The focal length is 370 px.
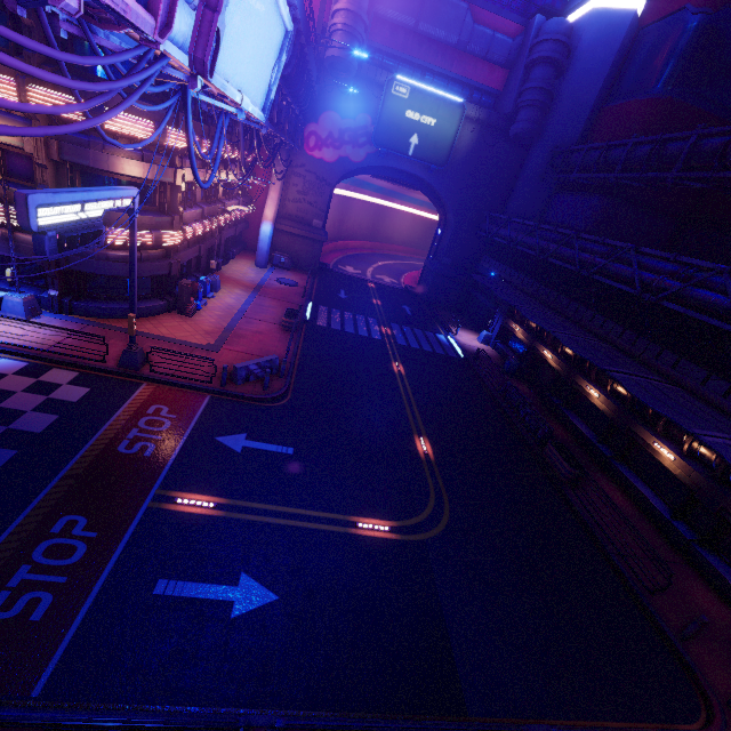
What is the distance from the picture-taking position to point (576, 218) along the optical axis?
30719 mm

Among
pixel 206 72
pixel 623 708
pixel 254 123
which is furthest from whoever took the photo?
pixel 254 123

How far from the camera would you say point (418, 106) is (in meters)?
32.9

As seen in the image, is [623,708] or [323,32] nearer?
[623,708]

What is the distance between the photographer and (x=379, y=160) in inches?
1383

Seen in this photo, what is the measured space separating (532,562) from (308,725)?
9327 millimetres

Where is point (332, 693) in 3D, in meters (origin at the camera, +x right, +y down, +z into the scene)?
(-0.70, 7.10, 7.91)

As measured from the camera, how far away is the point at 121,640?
7.72m

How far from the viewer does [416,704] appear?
8.16 m

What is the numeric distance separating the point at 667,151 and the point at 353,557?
2868 cm

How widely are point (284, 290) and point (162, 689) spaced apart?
2717cm

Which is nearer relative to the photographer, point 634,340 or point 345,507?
point 345,507

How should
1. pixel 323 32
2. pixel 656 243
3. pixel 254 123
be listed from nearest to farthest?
1. pixel 254 123
2. pixel 656 243
3. pixel 323 32

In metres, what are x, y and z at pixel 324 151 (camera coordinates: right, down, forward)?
(-3.82, -20.20, 34.47)

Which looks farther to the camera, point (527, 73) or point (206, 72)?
point (527, 73)

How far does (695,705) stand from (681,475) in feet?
28.2

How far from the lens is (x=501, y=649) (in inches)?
384

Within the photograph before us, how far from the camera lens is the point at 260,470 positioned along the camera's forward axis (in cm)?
1295

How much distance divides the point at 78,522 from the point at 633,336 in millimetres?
24322

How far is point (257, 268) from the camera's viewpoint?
113 ft

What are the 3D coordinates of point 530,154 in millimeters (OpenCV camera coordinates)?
(15903, -20306, 35219)

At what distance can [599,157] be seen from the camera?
90.4 feet

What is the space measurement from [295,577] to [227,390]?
29.3ft
